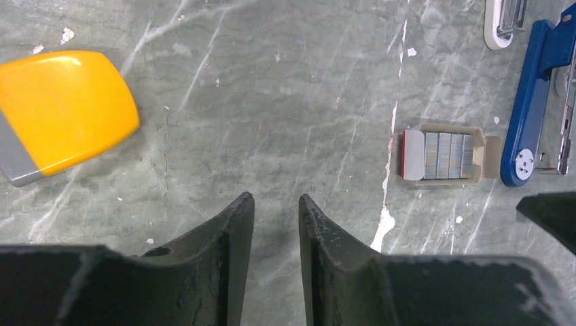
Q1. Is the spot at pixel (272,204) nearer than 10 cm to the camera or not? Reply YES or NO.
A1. NO

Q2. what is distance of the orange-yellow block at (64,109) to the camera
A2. It's about 11.3 cm away.

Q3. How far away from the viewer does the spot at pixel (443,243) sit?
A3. Its depth is about 23.8 cm.

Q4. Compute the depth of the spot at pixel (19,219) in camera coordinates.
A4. 12.6 cm.

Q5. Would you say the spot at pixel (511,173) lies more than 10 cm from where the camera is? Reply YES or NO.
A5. YES

